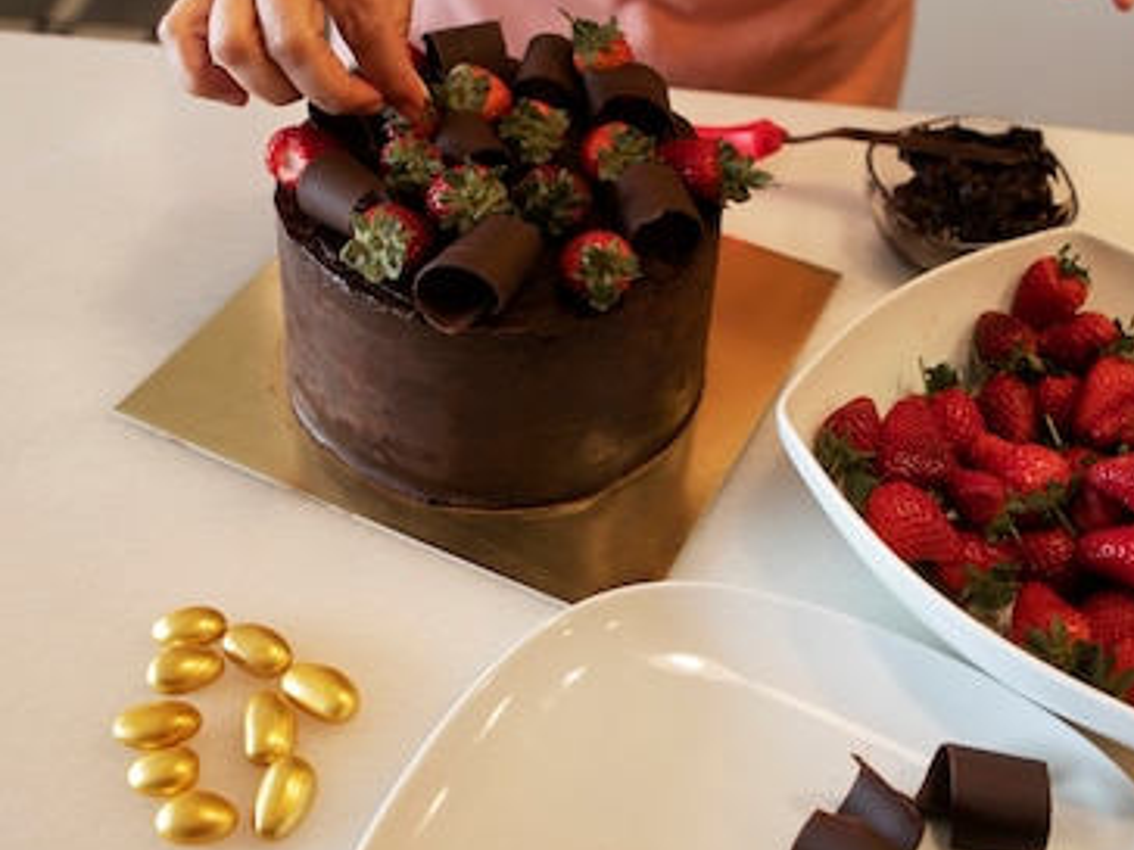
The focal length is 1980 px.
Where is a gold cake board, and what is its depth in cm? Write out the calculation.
Location: (506, 540)
Edges: (126, 415), (761, 415)
Span in pixels = 761 - 126 = 635 px
Real span ≈ 24.0 cm
Depth = focal length * real span / span in pixels = 1980 * 24.0 / 635 = 74.8 cm
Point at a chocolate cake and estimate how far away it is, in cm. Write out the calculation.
Location: (500, 272)
Edges: (400, 496), (612, 29)
Span in pixels = sqrt((612 - 400)^2 + (496 - 29)^2) = 513 px
Real span ≈ 18.1 cm
Depth = focal length * real span / span in pixels = 1980 * 18.1 / 513 = 69.9 cm
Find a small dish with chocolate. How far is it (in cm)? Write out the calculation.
Location: (967, 188)
Edges: (867, 200), (1070, 179)
Span in pixels = sqrt((1070 - 867)^2 + (200 - 179)^2) = 204 px
Real span ≈ 8.7 cm
Depth = focal length * real span / span in pixels = 1980 * 8.7 / 204 = 84.4 cm
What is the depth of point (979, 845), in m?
0.610
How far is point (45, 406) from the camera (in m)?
0.744
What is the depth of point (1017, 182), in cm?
84.5
